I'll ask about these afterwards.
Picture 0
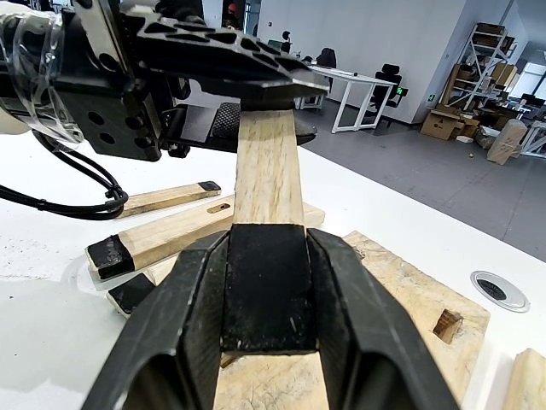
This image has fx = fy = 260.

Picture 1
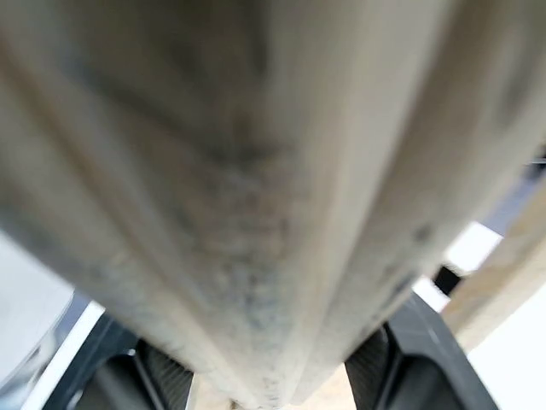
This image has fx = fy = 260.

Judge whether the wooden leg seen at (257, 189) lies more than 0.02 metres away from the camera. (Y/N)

Y

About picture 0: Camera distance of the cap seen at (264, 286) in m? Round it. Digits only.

0.08

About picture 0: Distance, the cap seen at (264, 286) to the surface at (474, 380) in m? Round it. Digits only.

0.22

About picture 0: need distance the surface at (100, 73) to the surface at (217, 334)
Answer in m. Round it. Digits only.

0.12

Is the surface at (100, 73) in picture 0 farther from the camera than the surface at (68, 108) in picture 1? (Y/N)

Y

